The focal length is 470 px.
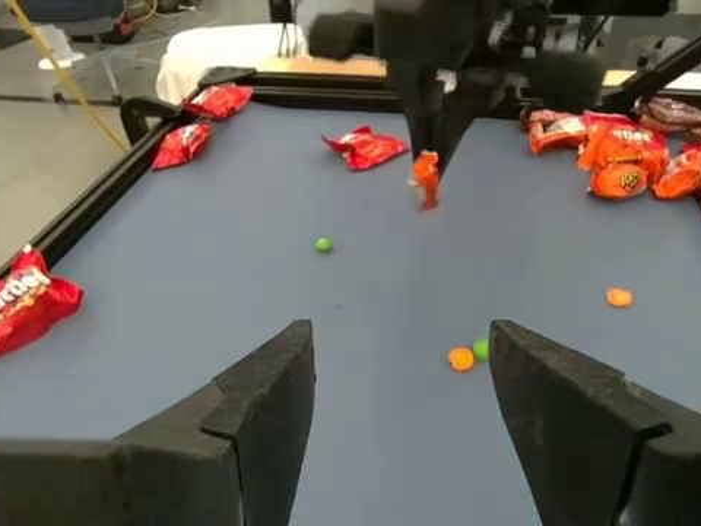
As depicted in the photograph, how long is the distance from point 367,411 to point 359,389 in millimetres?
16

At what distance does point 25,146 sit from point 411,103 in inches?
110.86

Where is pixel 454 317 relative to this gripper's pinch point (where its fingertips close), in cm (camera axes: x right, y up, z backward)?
(6.2, -1.9, -22.8)

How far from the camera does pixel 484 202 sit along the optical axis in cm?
43.9

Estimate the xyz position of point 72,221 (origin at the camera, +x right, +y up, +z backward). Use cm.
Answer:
(-24.9, 3.7, -42.7)

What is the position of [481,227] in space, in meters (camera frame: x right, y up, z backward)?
(0.114, 0.031, -0.411)

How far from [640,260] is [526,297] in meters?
0.106

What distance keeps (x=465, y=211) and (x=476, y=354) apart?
0.535ft

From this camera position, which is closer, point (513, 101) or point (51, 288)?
point (51, 288)

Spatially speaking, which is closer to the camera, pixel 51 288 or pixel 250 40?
pixel 51 288

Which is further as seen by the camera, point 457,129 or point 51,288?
point 51,288

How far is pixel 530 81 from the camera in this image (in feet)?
0.877

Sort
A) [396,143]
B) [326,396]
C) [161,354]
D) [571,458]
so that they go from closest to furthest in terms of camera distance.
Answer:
[571,458] < [326,396] < [161,354] < [396,143]

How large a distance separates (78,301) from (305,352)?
1.077 feet

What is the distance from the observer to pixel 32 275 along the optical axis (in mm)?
343

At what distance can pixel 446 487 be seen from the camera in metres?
0.250

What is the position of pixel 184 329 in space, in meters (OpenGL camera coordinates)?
(-0.119, -0.048, -0.342)

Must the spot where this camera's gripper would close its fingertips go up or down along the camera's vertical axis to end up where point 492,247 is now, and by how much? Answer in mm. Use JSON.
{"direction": "up", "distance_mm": 33}

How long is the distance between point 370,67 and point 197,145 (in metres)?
0.286

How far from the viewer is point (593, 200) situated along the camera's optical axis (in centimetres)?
43.2

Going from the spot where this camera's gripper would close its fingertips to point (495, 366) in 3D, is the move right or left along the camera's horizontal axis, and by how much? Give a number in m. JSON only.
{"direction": "right", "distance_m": 0.019}

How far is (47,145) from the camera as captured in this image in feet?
8.128

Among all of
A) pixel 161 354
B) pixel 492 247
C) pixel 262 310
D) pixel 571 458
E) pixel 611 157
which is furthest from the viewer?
pixel 611 157

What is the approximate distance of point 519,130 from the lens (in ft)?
1.759

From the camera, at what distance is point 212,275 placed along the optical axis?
38.4 centimetres

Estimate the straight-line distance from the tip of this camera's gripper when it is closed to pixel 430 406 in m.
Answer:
0.192

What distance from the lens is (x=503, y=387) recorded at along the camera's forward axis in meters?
0.096
